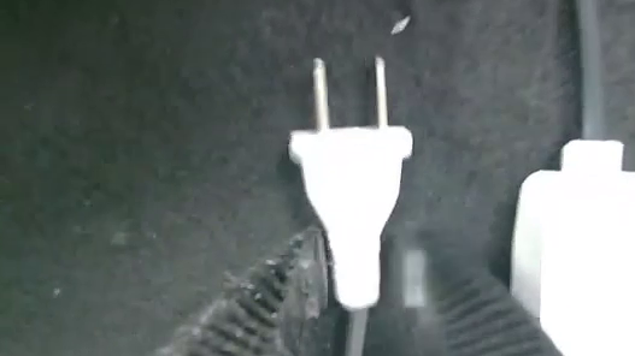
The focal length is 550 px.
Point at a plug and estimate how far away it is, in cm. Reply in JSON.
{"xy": [350, 164], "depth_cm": 10.8}
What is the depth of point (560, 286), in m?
0.116
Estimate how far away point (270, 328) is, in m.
0.095
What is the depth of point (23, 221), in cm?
11.6
